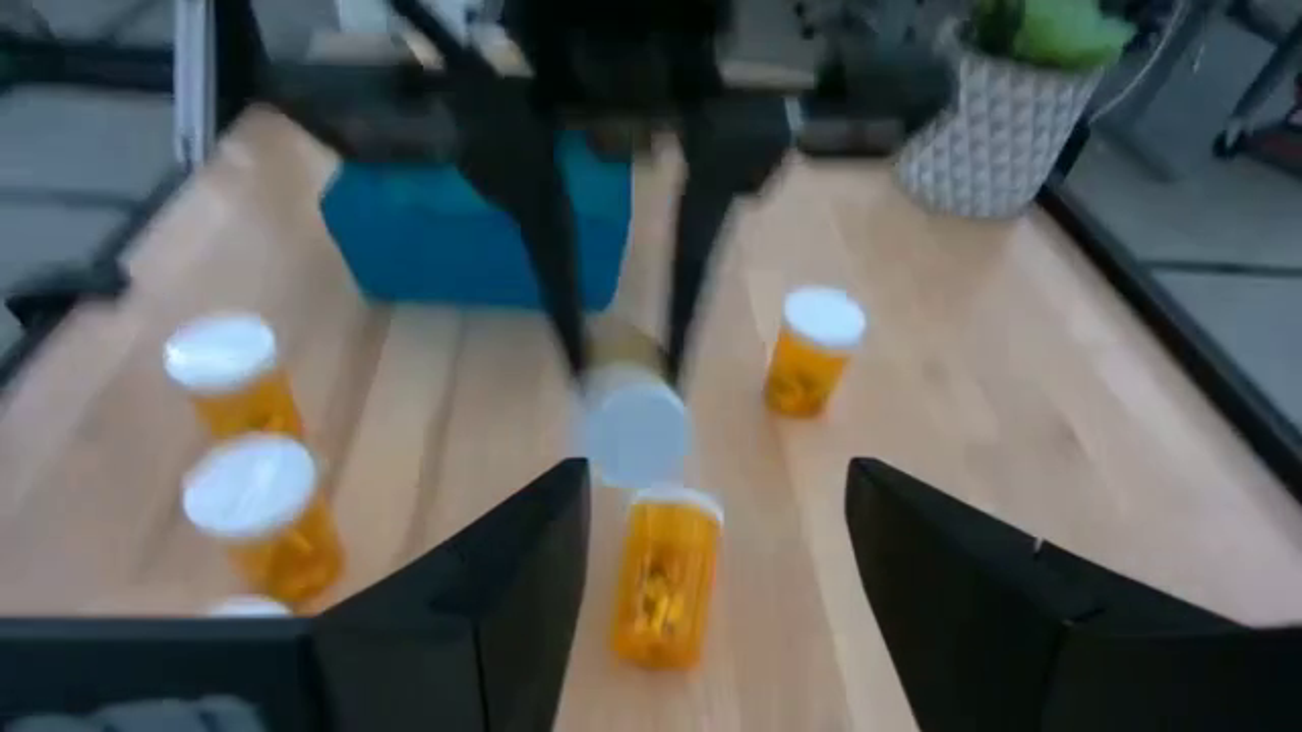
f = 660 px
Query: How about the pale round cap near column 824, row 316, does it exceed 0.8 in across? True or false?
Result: true
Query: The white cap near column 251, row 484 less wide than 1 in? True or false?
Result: false
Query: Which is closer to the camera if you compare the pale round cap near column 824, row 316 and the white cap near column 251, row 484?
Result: white cap
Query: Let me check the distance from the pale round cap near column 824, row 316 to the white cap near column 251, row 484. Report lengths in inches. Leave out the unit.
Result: 10.8
